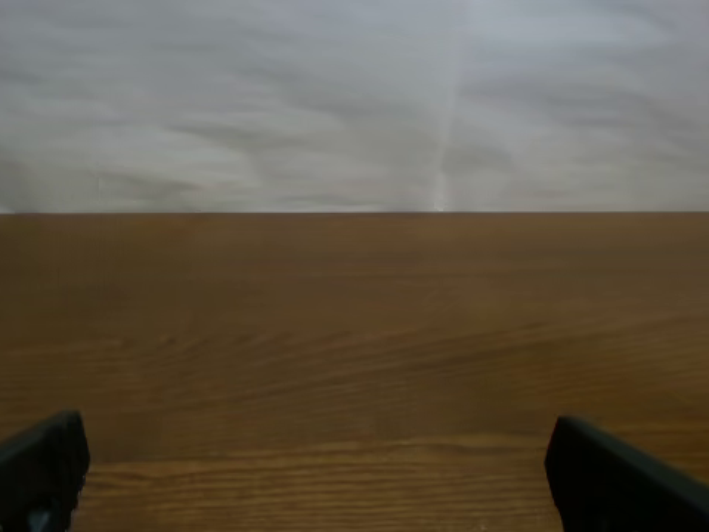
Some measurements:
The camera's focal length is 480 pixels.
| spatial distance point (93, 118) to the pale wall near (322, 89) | 0.276 m |
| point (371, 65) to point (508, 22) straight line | 0.169 m |
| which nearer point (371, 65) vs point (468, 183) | point (371, 65) |
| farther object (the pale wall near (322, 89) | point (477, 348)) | the pale wall near (322, 89) |
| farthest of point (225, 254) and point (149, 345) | point (225, 254) |
